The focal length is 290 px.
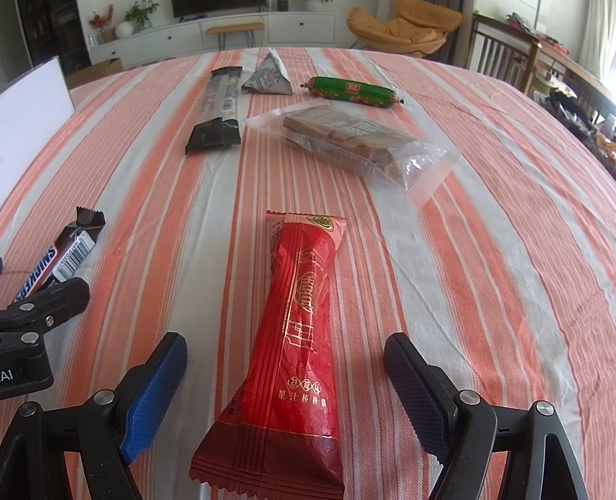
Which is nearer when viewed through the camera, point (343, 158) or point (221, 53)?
point (343, 158)

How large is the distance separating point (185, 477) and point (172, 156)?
21.7cm

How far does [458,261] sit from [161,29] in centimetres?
303.9

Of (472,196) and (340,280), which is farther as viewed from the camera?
(472,196)

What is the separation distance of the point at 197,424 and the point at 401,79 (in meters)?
0.458

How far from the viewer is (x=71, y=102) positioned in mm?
290

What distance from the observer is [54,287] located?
102 millimetres

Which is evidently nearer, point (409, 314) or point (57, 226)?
point (409, 314)

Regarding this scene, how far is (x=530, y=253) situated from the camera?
16.3cm

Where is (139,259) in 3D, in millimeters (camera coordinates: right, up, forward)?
(-93, -5, 145)

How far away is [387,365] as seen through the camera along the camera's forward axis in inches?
4.38

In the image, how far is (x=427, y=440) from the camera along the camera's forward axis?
6.9 cm

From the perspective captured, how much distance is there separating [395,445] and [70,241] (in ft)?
0.640

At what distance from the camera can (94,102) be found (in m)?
0.324

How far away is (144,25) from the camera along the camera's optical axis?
187.3cm

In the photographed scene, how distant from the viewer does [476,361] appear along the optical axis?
0.384 ft

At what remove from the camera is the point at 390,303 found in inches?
5.38

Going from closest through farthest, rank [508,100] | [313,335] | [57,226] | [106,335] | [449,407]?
[449,407]
[313,335]
[106,335]
[57,226]
[508,100]

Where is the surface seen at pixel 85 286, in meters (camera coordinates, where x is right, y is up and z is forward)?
(-0.115, -0.019, 0.120)

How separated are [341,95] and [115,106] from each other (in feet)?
0.964

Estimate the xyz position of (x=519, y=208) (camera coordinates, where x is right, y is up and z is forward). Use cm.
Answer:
(17.4, 3.5, 19.3)

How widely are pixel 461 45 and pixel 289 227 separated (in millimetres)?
2638

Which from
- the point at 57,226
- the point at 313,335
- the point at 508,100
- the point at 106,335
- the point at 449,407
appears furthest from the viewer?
the point at 508,100
